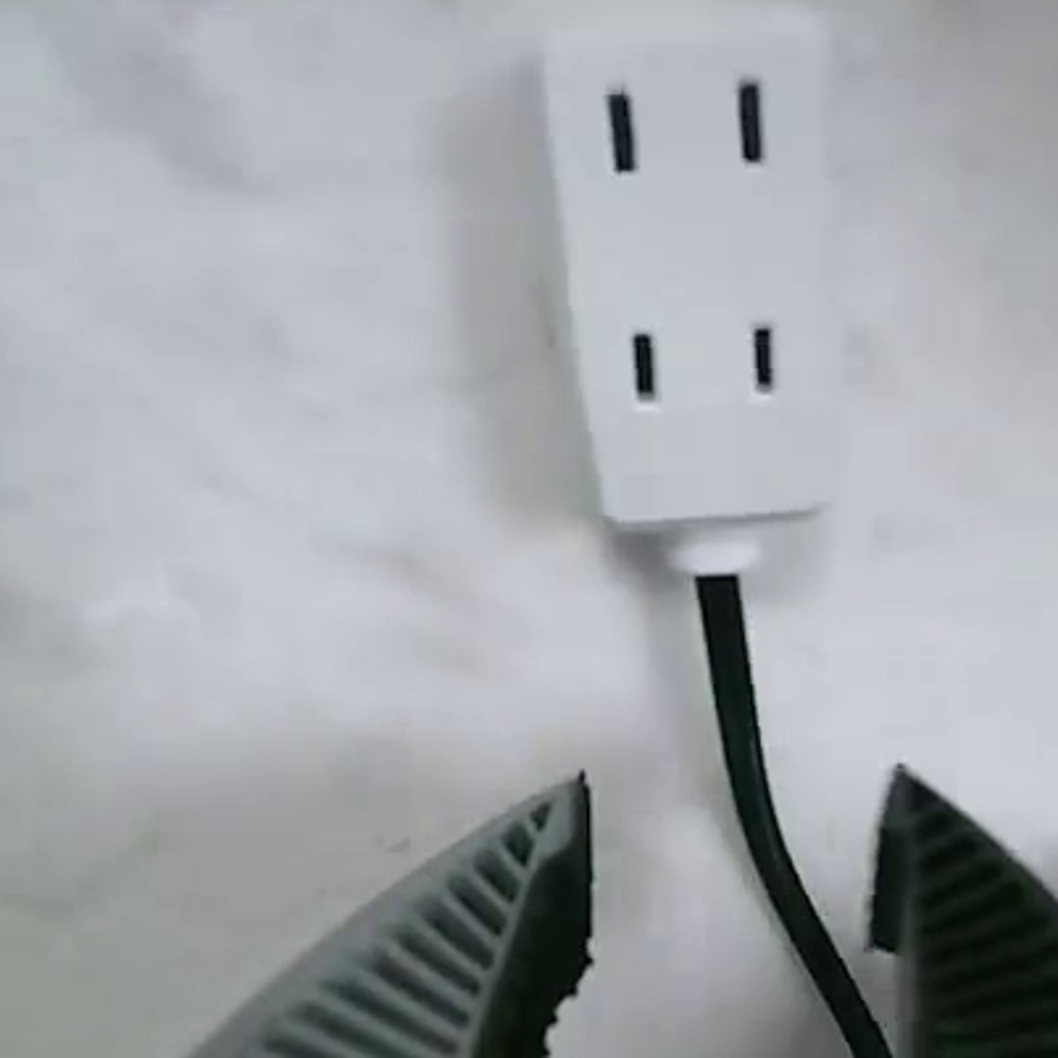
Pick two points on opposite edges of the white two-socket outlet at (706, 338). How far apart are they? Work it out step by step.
Physical span ≈ 5.4 cm
Edges: (681, 24), (722, 522)
Span in pixels = √((722 - 681)² + (522 - 24)²) = 500 px
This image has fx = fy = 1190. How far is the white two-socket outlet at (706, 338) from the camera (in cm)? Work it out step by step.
Distance = focal length × physical span / span in pixels = 1190 × 5.4 / 500 = 12.9 cm
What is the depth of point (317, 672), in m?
0.158
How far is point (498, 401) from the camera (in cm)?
14.3
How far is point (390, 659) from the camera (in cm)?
15.7
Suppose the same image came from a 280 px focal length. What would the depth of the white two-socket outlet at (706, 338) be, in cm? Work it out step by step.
Distance = focal length × physical span / span in pixels = 280 × 5.4 / 500 = 3.0 cm
